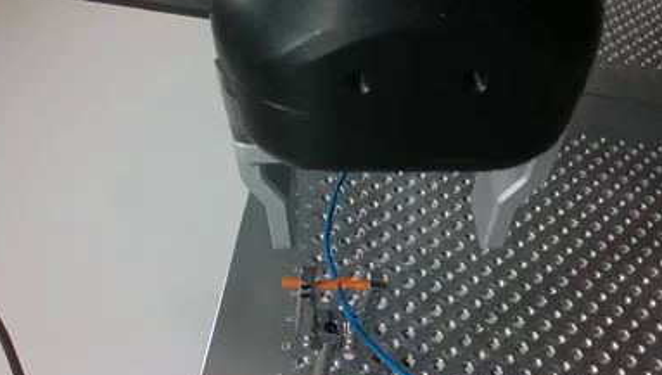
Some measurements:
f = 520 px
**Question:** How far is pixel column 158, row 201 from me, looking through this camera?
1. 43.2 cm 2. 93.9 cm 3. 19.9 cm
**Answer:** 1

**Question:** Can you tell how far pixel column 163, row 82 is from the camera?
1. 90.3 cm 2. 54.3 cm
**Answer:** 2

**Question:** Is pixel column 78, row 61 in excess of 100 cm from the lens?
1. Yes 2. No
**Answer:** 2

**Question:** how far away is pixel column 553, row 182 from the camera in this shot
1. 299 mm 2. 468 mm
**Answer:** 2

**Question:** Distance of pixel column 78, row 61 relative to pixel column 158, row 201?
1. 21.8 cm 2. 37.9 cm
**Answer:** 1

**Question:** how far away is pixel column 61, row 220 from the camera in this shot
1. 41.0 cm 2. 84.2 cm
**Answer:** 1

